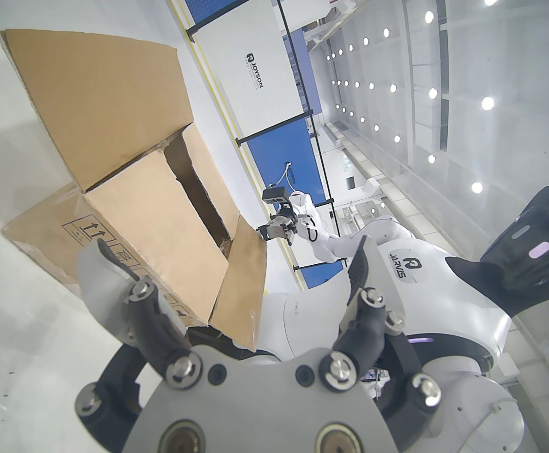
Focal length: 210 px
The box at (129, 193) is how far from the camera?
8.5in
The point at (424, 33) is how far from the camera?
145.6in
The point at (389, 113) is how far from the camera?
216.5in
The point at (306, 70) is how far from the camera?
151.7in
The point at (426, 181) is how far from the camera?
202.3in
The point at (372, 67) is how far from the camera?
211.8in
